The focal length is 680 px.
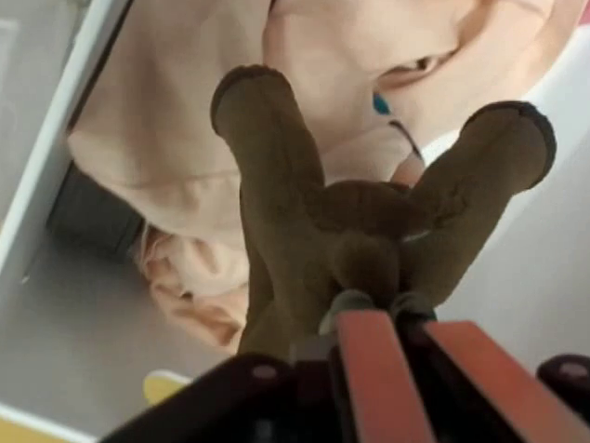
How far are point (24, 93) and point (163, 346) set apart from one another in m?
0.177

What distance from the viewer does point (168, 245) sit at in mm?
396

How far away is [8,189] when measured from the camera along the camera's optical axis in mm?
297

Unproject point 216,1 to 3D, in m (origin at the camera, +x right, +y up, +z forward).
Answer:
(-0.036, 0.098, 0.303)

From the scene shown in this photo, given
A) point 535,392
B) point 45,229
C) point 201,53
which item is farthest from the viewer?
point 45,229

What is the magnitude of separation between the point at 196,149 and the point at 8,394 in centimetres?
14.8

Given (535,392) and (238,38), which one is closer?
(535,392)

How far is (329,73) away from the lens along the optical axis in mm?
322

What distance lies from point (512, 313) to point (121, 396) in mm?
248

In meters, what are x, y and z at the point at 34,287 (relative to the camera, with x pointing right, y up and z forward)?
(-0.148, -0.037, 0.377)

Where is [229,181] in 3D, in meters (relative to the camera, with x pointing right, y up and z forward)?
(-0.033, 0.020, 0.339)

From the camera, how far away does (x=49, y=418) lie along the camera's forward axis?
32.2 centimetres

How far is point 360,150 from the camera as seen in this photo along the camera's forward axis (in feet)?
1.102

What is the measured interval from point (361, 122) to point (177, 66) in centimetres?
9.2

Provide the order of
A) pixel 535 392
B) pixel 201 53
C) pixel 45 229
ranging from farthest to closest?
pixel 45 229
pixel 201 53
pixel 535 392

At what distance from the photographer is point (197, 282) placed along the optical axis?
0.393 meters

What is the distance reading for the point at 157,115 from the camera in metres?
0.316

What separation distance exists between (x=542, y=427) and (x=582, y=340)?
315 mm

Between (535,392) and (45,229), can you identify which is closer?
(535,392)

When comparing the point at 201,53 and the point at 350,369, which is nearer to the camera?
the point at 350,369

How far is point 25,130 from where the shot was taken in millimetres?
297

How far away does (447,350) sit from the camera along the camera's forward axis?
13.2 cm

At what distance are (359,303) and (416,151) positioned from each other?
0.212 meters
